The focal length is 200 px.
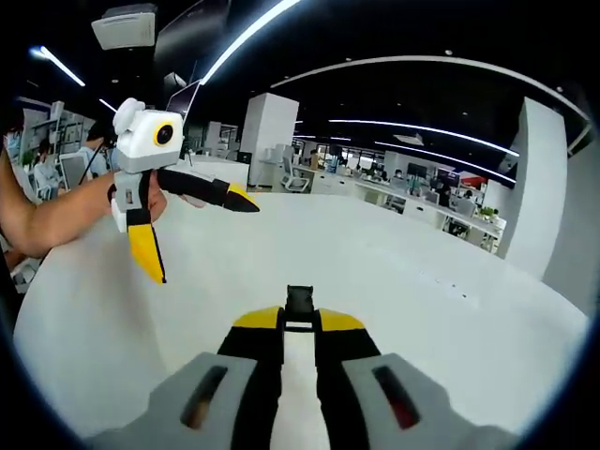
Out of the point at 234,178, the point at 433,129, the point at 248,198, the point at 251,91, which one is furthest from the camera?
the point at 251,91

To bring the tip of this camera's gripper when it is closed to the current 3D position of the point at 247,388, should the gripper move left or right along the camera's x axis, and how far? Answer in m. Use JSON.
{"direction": "left", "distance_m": 0.027}

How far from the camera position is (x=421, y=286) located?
0.260 m

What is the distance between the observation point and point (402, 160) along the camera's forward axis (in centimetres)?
459.0

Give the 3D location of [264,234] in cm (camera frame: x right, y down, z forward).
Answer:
(-6.4, 2.1, 36.5)

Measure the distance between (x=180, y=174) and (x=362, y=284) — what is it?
279mm

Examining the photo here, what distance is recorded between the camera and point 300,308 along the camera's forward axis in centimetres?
12.4

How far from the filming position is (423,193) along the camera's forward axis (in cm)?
332.4

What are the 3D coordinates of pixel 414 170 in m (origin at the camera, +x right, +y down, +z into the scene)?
(3.029, -1.395, 4.385)

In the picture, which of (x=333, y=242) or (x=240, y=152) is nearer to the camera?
(x=333, y=242)

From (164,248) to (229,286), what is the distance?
13.1 cm

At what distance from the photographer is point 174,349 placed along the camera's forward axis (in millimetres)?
109

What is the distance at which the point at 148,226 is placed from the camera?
0.116m

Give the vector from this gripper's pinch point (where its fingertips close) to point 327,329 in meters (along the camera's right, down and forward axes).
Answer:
(0.002, -0.005, -0.044)

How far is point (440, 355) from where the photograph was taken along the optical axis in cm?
12.8

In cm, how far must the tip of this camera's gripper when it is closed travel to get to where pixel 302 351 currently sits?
5.4

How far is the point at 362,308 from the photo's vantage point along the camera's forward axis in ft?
0.669

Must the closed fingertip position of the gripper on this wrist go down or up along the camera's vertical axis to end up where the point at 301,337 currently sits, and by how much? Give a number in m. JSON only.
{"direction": "down", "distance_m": 0.047}

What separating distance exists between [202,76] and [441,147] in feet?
20.943

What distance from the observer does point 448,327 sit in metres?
0.166

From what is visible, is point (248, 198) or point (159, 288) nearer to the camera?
point (159, 288)

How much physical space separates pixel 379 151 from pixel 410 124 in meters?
1.198

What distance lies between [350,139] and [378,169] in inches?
47.15

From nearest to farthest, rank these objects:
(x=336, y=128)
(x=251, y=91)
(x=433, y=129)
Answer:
(x=433, y=129), (x=251, y=91), (x=336, y=128)

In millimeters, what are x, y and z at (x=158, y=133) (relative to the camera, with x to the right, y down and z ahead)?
(-144, -92, 149)

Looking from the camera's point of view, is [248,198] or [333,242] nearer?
[248,198]

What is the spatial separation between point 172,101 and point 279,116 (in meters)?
4.467
